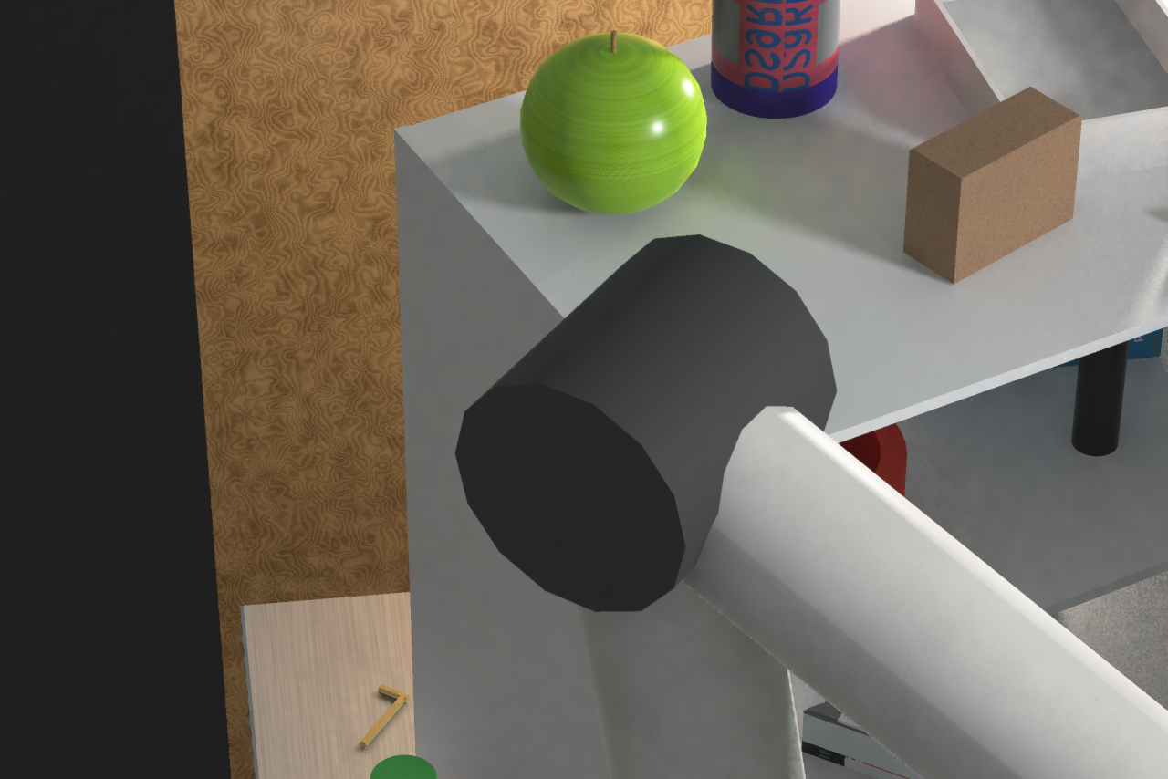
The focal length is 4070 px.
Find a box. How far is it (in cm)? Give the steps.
Location: (991, 184)
Opposite edges: (904, 232), (1080, 135)
Size in the image = √((1080 − 904)² + (232 − 135)²) = 201 px
Physical size ≈ 8.7 cm
Depth = focal length × physical size / size in the image = 4070 × 8.7 / 201 = 176.2 cm
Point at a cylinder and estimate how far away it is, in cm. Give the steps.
Location: (1100, 400)
Opposite edges: (1076, 394), (1122, 399)
Size in the image = √((1122 − 1076)² + (399 − 394)²) = 46 px
Physical size ≈ 2.1 cm
Depth = focal length × physical size / size in the image = 4070 × 2.1 / 46 = 185.8 cm
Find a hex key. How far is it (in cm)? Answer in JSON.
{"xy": [388, 714], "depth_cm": 219.2}
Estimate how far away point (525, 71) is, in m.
2.435
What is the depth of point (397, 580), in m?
2.670
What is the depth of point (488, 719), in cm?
198.3
